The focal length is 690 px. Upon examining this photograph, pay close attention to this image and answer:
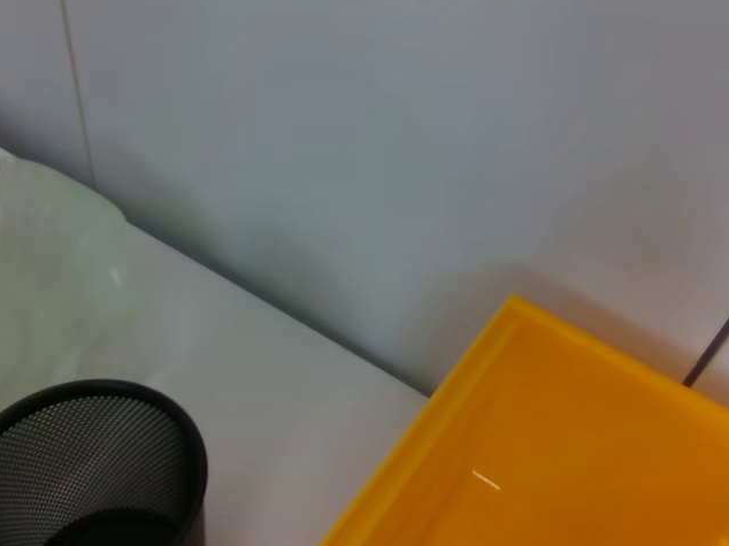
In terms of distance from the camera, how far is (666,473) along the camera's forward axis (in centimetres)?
30.7

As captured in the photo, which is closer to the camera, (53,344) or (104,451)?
(104,451)

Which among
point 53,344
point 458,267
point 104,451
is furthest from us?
point 53,344

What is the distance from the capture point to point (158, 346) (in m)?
0.408

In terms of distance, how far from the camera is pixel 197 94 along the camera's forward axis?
0.388 metres

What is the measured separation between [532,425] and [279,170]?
18.8 centimetres

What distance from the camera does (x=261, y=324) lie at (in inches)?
16.95

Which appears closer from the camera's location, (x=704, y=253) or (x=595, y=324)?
(x=704, y=253)

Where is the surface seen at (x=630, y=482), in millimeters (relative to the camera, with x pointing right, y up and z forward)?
(122, -96, 321)

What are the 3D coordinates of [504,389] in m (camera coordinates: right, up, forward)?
(0.067, -0.056, 0.334)

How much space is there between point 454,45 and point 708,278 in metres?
0.136

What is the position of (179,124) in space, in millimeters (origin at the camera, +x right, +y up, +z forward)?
(-108, 87, 411)

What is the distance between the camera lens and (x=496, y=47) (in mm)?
270

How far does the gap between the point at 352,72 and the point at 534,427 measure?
188mm

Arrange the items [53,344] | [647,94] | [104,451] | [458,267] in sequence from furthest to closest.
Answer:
[53,344], [458,267], [104,451], [647,94]

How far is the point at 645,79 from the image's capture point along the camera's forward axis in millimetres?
245

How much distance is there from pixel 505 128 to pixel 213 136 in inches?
7.25

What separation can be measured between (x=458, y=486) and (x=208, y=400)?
143 mm

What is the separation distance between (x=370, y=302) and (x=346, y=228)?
0.159ft

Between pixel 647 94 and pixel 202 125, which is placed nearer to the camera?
pixel 647 94

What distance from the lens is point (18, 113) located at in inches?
20.40

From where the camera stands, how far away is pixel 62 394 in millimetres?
262

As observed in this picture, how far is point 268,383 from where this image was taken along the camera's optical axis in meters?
0.400
